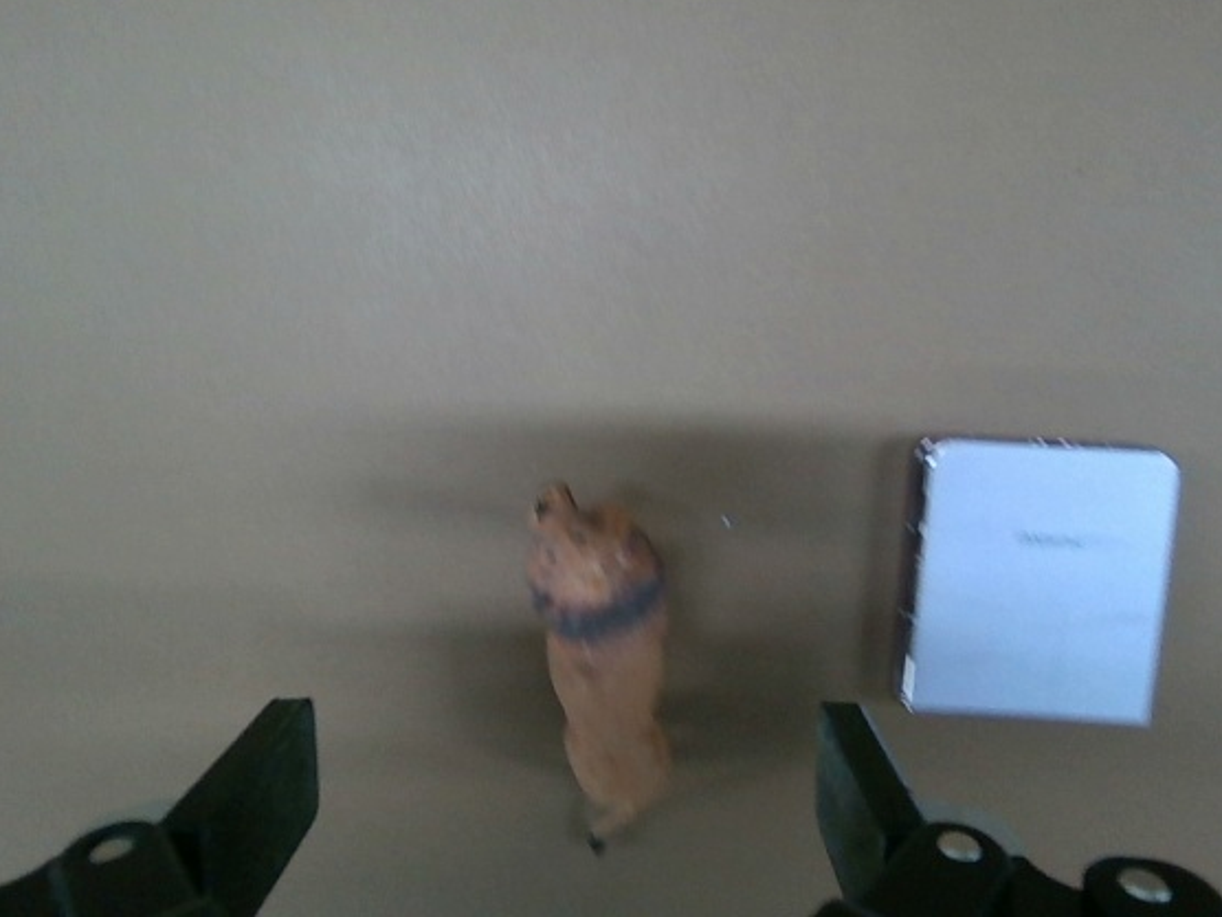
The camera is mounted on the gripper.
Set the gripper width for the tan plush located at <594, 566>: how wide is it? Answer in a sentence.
I'd estimate 3.0 centimetres.
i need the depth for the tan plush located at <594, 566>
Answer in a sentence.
It's roughly 20.6 centimetres from the lens.
